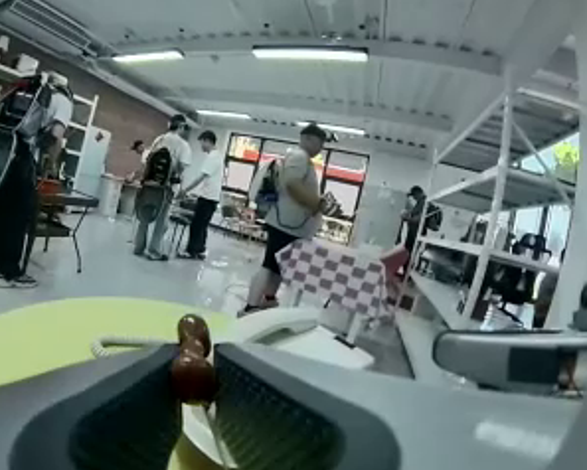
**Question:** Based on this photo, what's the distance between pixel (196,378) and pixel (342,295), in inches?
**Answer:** 76

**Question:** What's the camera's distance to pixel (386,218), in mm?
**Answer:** 4826

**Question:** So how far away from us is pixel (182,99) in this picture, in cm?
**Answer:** 419

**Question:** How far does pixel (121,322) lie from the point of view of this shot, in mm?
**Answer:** 416

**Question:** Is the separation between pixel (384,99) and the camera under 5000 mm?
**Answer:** Yes

